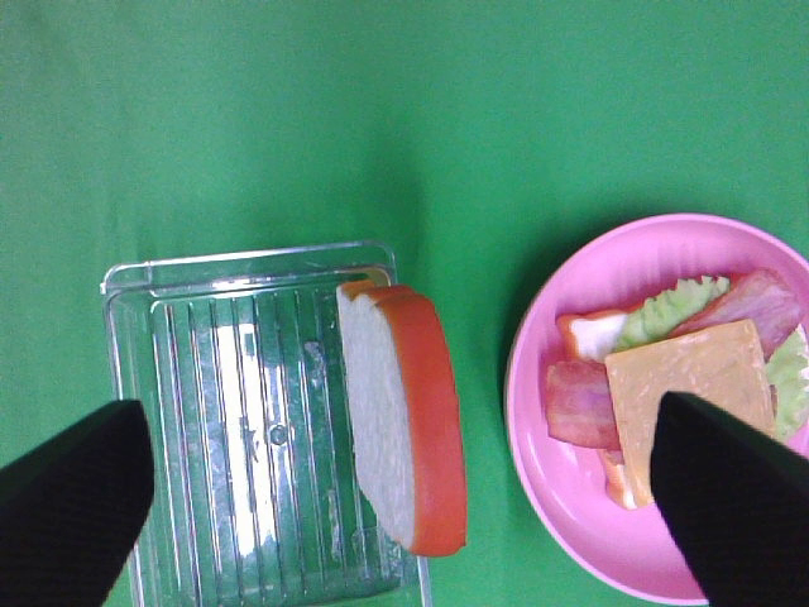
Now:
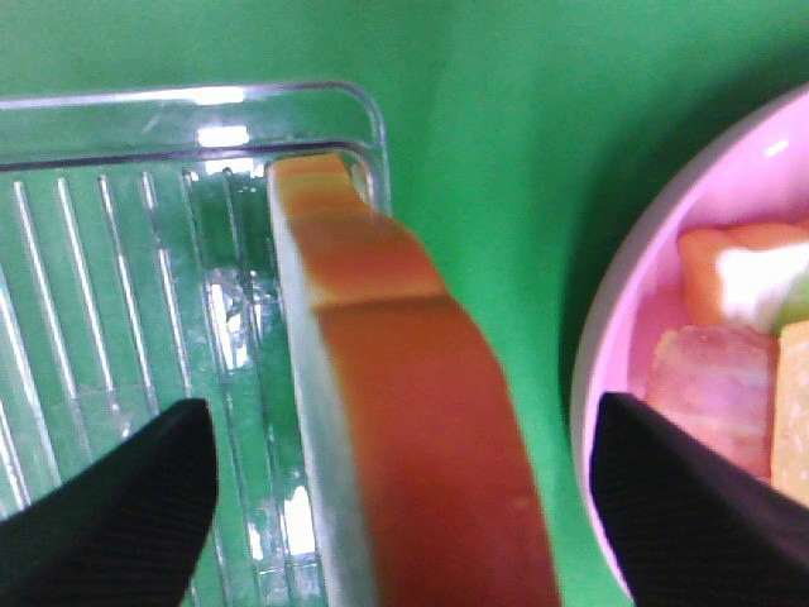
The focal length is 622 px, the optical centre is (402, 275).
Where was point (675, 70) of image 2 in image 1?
[540, 234]
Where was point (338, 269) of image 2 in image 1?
[381, 295]
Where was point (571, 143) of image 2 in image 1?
[491, 272]
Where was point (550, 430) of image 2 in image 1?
[500, 442]
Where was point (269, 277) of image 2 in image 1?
[333, 348]
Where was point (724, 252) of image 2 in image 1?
[574, 321]
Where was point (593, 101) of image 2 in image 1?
[499, 250]
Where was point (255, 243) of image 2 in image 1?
[327, 328]
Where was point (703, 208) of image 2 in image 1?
[566, 303]
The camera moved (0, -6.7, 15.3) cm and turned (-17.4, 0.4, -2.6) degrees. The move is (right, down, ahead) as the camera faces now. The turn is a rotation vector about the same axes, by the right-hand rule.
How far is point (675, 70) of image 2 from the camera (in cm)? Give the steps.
Same point in image 1: (540, 234)
Lens distortion: small
Without the rotation = (540, 234) rotated by (17.4, -0.4, 2.6) degrees = (551, 41)
Shift in x = 551 − 675 = -124 px
Pixels from centre = 551 − 402 = 149 px
Depth = (focal length × move right − pixels from centre × move ahead) / shift = (622 × 0 − 149 × 15.3) / (-124) = (0 − 2279.7) / (-124) = -2279.7 / (-124) = 18.4 cm
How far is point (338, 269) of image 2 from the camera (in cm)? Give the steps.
Same point in image 1: (381, 295)
Lens distortion: small
Without the rotation = (381, 295) rotated by (17.4, -0.4, 2.6) degrees = (379, 101)
Shift in y = 101 − 269 = -168 px
Pixels from centre = 101 − 275 = -174 px
Depth = (focal length × move down − pixels from centre × move ahead) / shift = (622 × (-6.7) − (-174) × 15.3) / (-168) = (-4167.4 − (-2662.2)) / (-168) = -1505.2 / (-168) = 9.0 cm
